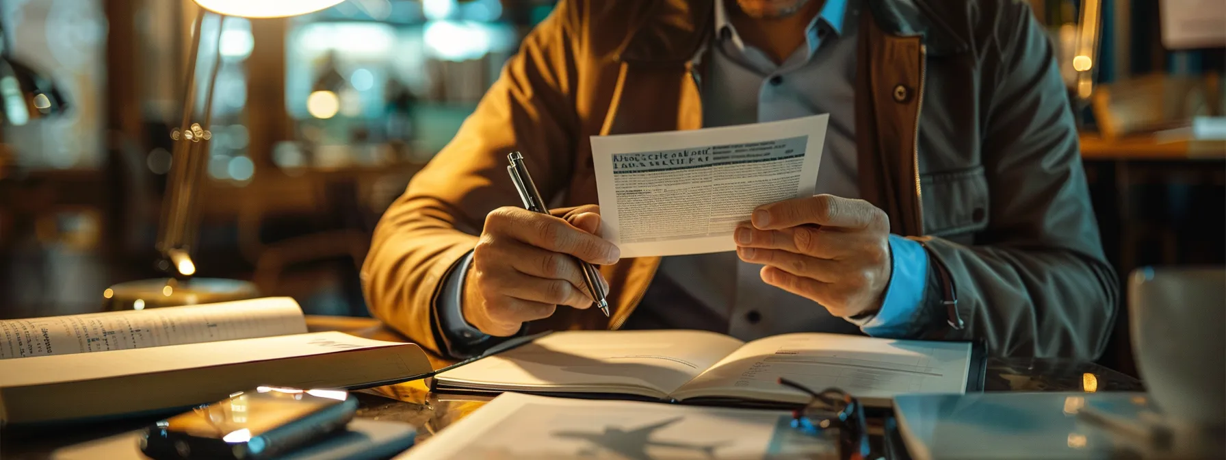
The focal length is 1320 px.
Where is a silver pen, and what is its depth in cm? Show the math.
Position in the image: (540, 207)
Endpoints: (506, 155), (608, 314)
Apparent span = sqrt((608 - 506)**2 + (314 - 155)**2) = 189 px
Physical span ~ 13.4 cm
Distance = focal length * physical span / apparent span = 1320 * 13.4 / 189 = 93.6 cm
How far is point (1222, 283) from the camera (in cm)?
63.9
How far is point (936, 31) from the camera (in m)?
1.123
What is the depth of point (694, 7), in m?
1.190
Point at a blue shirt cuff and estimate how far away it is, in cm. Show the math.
Position in the image: (900, 292)
Endpoints: (884, 336), (916, 241)
Apparent span = sqrt((916 - 884)**2 + (336 - 241)**2) = 100 px
Physical span ~ 7.3 cm
Distance = focal length * physical span / apparent span = 1320 * 7.3 / 100 = 96.4 cm
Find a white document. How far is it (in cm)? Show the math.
Position in the image: (699, 183)
Endpoints: (601, 210), (824, 144)
Apparent span = sqrt((824 - 601)**2 + (210 - 144)**2) = 233 px
Physical span ~ 15.3 cm
Distance = focal length * physical span / apparent span = 1320 * 15.3 / 233 = 86.7 cm
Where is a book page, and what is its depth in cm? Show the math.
Position in the image: (598, 362)
Endpoints: (436, 377), (741, 342)
Apparent span = sqrt((741 - 436)**2 + (377 - 342)**2) = 307 px
Physical span ~ 20.5 cm
Distance = focal length * physical span / apparent span = 1320 * 20.5 / 307 = 88.1 cm
